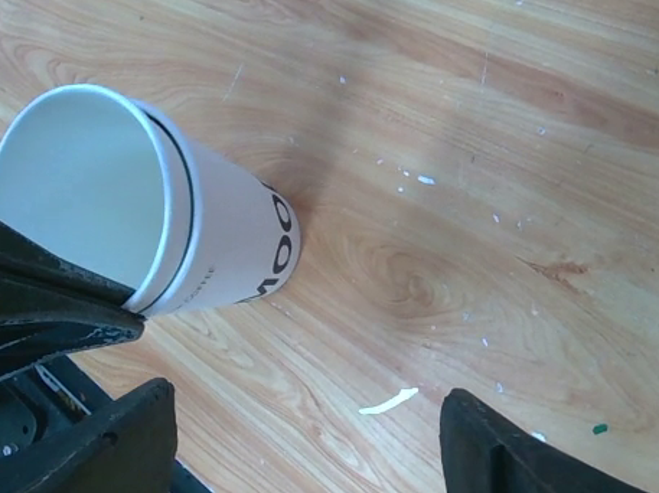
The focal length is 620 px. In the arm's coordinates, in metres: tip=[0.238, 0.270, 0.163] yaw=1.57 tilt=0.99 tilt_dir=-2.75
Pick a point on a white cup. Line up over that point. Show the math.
White cup: at (136, 203)
Spot straight below the gripper: (488, 360)
Gap right in the image ≈ -0.129 m
Gap up in the image ≈ 0.069 m
Image right, in the arm's axes = (cos(yaw), sin(yaw)) = (cos(1.57), sin(1.57)) = (0.001, 1.000)
Image up, in the arm's axes = (-sin(yaw), cos(yaw)) = (-1.000, 0.001)
Move = gap right * image right + gap up * image up = -0.129 * (0.001, 1.000) + 0.069 * (-1.000, 0.001) = (-0.069, -0.129) m
New position = tip + move = (0.238, 0.270) + (-0.069, -0.129) = (0.169, 0.141) m
Length of the move = sqrt((-0.069)^2 + (-0.129)^2) = 0.146 m
Lined up before moving (within 0.02 m)? 0.146 >= 0.02, so no
